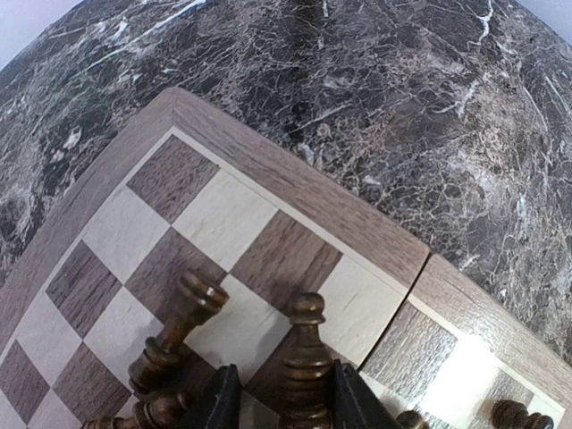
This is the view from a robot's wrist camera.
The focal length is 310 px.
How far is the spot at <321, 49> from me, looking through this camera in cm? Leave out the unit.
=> 17.8
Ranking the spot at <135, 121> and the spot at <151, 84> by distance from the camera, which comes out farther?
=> spot at <151, 84>
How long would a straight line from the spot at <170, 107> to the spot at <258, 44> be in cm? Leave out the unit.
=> 8.6
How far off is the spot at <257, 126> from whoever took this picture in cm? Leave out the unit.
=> 15.8
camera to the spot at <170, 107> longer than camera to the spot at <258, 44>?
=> no
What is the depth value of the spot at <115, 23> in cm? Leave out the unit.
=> 19.4
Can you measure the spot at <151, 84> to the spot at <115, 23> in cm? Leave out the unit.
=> 9.7
